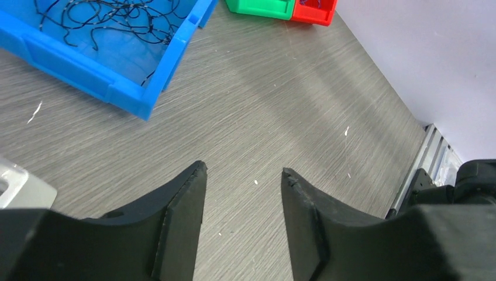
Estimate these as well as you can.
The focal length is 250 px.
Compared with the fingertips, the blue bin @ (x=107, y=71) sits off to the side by 12cm to the left.
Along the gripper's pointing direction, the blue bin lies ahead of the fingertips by 11cm.
